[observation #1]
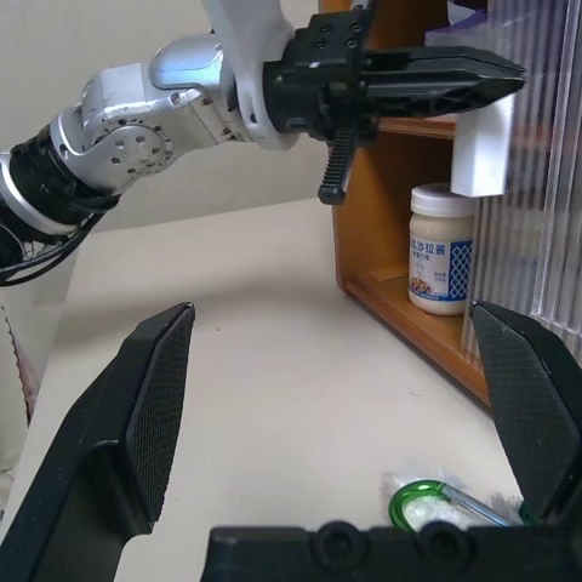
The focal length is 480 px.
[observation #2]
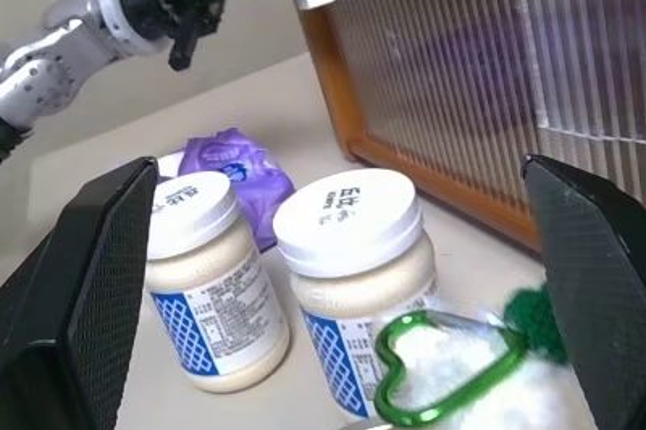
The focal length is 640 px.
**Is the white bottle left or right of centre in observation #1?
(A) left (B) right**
B

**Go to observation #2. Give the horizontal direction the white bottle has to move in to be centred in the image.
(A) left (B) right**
B

